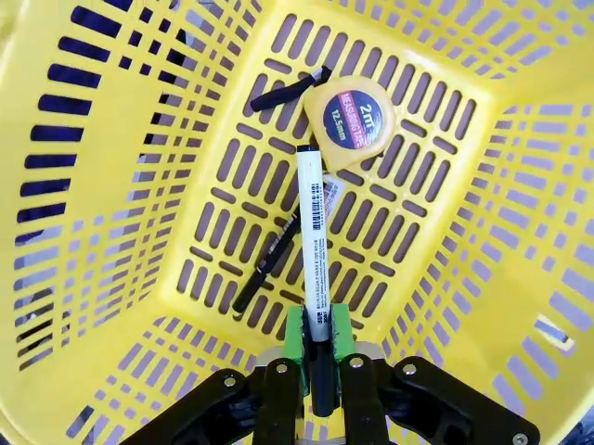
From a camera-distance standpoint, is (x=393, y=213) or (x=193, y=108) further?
(x=393, y=213)

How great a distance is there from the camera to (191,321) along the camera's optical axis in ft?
0.91

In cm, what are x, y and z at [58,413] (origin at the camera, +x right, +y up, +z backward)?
(-14.6, -11.6, -14.6)

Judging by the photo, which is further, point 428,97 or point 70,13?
point 428,97

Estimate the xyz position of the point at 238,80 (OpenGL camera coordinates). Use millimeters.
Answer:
(-42, 108, -231)

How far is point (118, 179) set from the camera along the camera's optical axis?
16.3cm

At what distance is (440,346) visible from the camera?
18.6 centimetres

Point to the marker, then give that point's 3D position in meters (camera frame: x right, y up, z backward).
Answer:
[313,251], at (0.007, -0.011, -0.134)

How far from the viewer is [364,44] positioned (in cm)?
22.2

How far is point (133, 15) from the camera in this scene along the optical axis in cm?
11.3

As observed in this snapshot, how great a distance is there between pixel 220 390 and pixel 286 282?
0.584ft

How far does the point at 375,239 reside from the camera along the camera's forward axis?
25.4 cm

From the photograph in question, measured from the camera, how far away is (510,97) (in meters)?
0.20

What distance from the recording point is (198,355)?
9.71 inches

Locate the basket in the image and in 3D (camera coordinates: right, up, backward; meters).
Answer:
[110,139], at (-0.090, 0.042, -0.143)

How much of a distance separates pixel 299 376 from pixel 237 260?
17.7 centimetres

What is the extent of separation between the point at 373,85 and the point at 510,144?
0.10 metres

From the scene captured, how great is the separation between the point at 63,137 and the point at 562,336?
0.23 meters

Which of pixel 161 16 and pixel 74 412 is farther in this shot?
pixel 74 412
